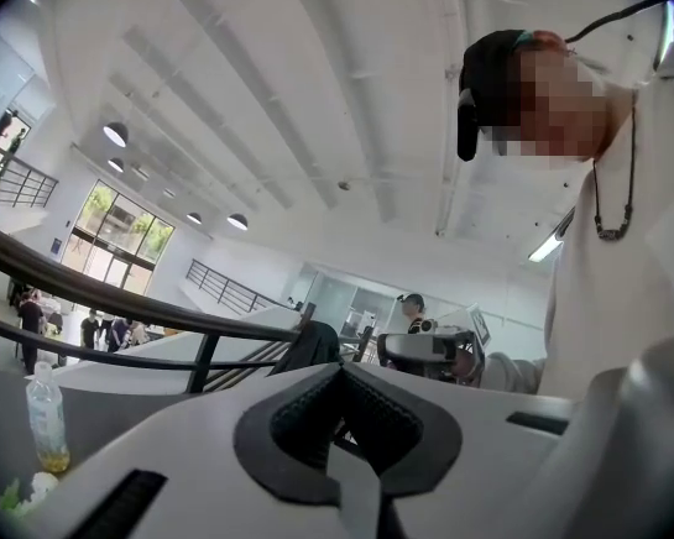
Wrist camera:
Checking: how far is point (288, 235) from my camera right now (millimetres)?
4768 mm

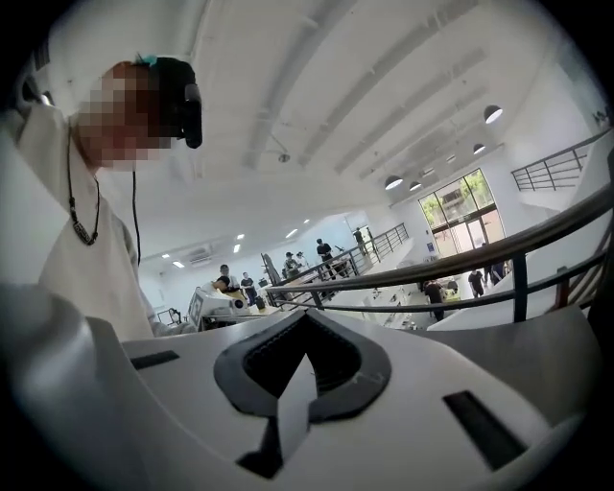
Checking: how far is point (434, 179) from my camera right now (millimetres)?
4275 mm

